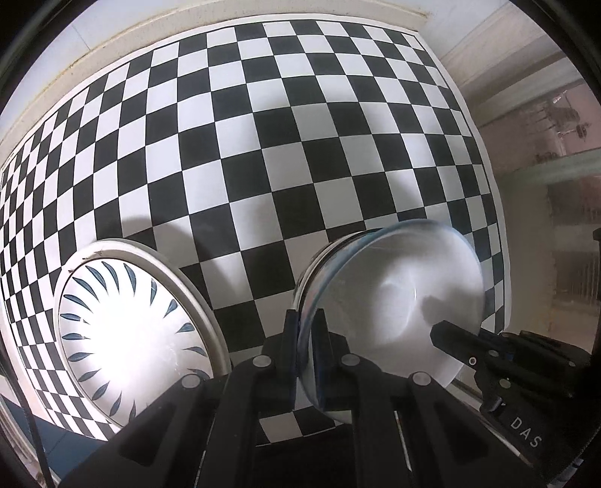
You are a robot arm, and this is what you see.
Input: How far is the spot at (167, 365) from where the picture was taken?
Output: about 16.6 centimetres
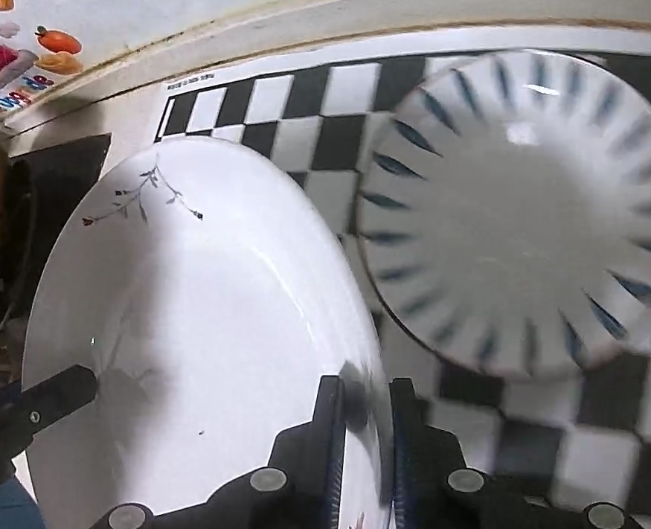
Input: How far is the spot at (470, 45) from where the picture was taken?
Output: about 29.4 centimetres
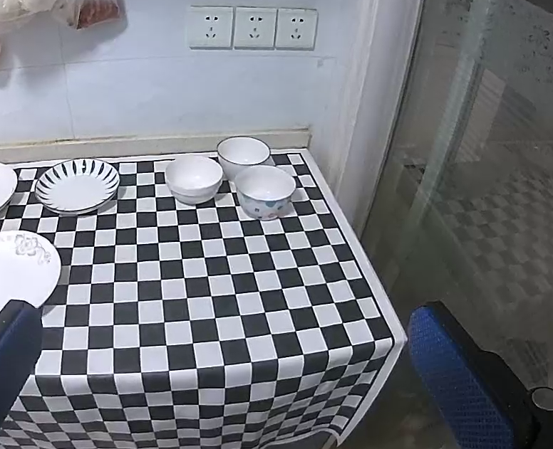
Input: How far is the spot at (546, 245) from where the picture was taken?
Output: about 54.3 centimetres
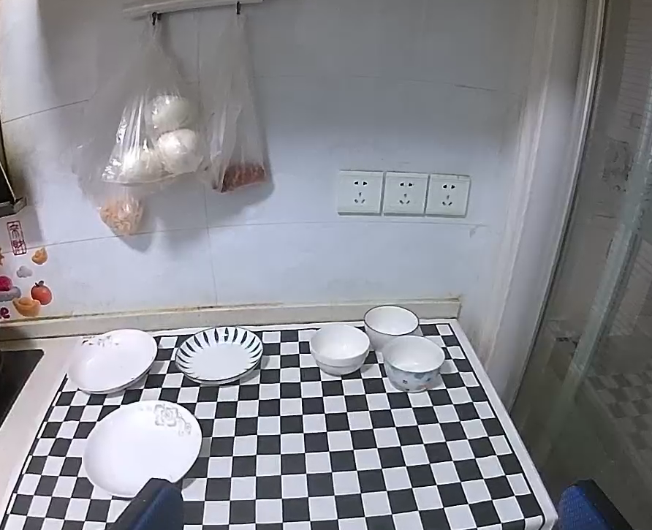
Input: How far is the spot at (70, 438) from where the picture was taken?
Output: about 70.7 centimetres
